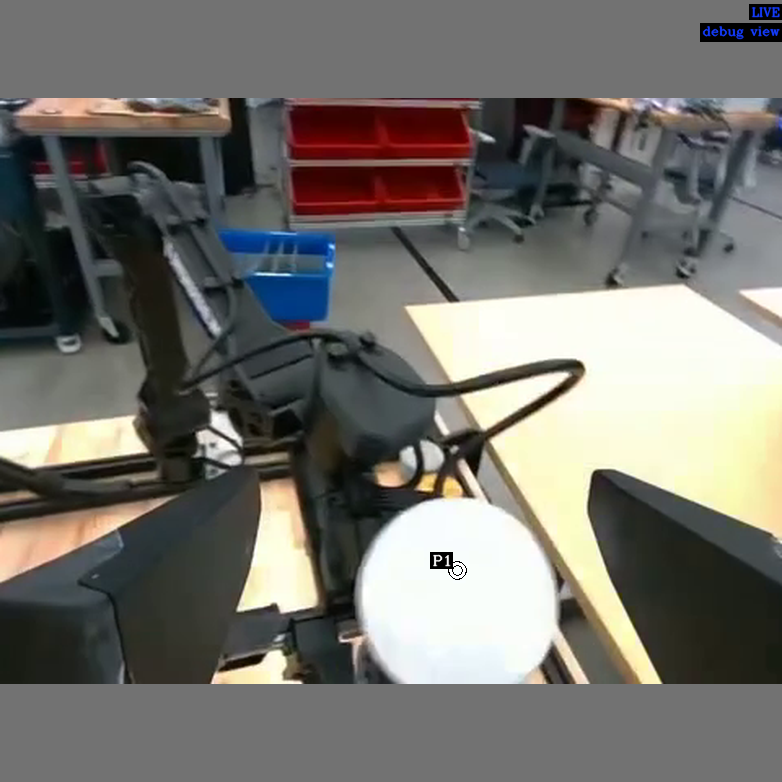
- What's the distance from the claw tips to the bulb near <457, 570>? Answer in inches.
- 2.4 inches.
